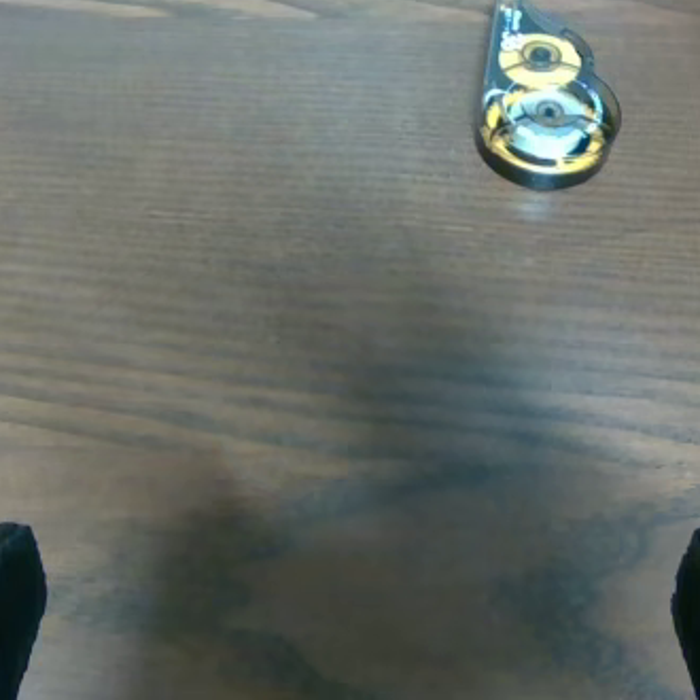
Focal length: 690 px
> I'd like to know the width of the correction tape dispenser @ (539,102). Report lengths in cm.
4.4cm
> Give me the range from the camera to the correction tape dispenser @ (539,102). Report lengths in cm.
23.2cm
